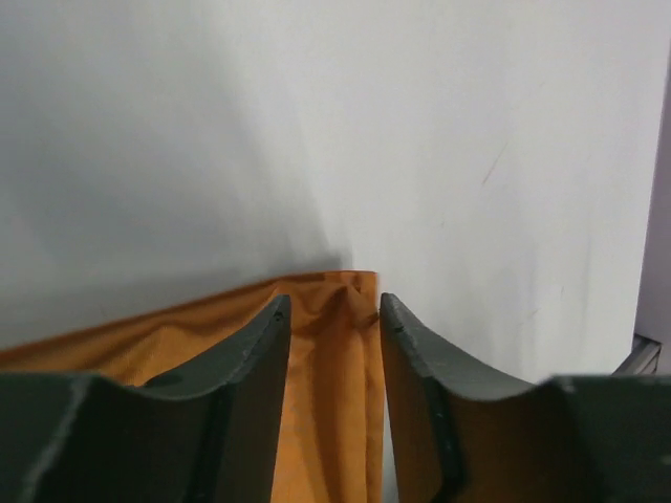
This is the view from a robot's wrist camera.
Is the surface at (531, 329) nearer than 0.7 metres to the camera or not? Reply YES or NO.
YES
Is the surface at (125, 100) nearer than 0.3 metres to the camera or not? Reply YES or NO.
YES
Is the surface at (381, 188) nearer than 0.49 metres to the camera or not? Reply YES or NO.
YES
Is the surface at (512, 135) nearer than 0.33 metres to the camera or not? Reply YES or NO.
YES
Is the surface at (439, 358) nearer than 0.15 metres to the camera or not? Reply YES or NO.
YES
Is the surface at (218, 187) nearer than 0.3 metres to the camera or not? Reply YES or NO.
YES
